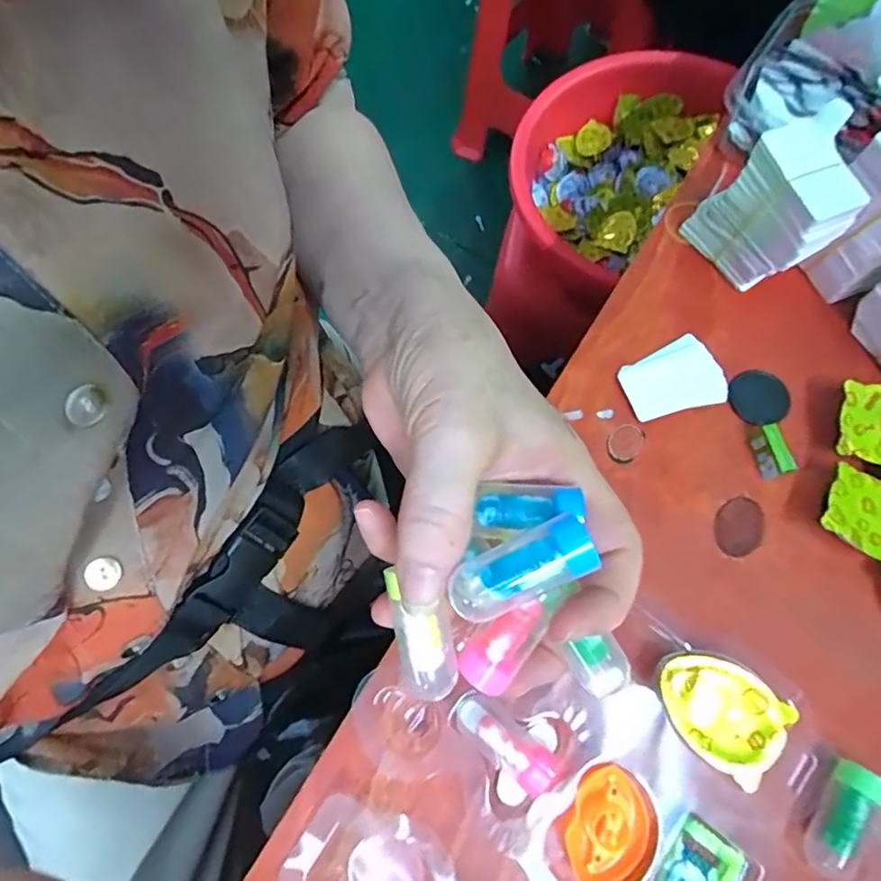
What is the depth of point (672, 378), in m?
0.30
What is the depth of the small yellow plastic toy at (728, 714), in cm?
23.9
